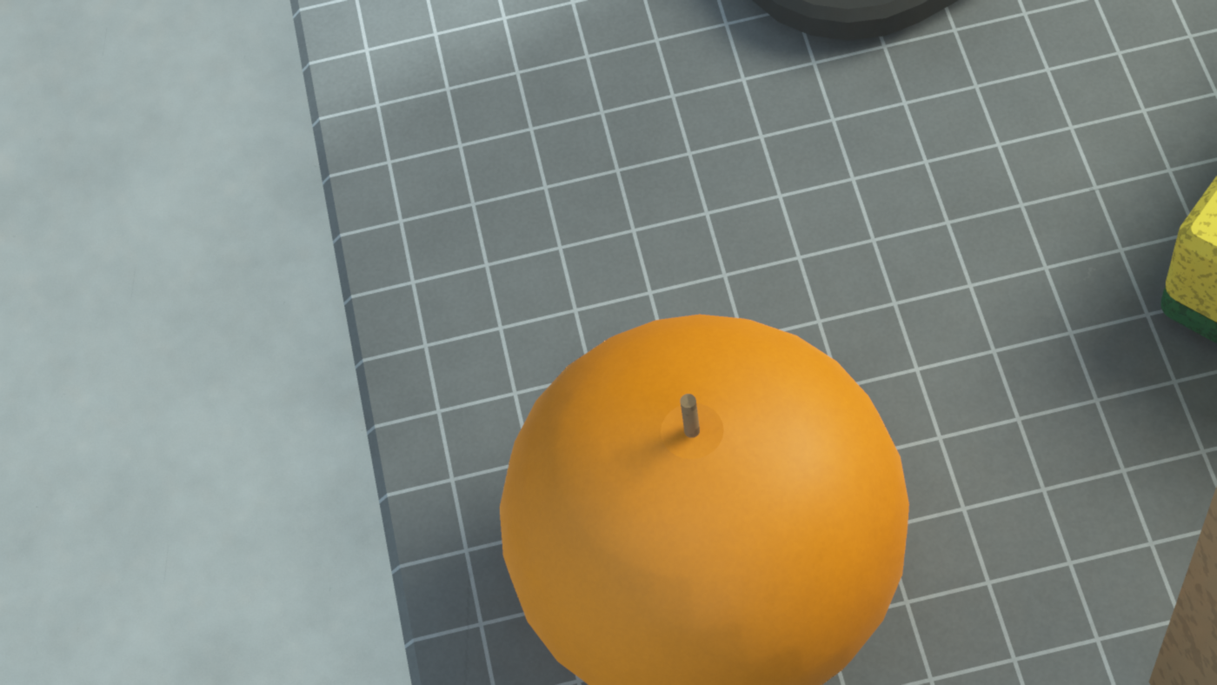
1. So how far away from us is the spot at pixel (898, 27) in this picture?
That's 44.8 cm.
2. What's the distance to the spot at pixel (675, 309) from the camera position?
It's roughly 42.6 cm from the lens.
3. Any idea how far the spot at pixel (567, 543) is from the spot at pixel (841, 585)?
Around 4.4 cm.
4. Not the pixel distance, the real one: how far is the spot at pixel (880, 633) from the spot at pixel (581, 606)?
7.1 cm
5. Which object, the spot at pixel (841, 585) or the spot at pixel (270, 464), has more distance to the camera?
The spot at pixel (270, 464) is farther.
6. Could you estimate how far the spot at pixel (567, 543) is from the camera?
About 34.1 cm from the camera.
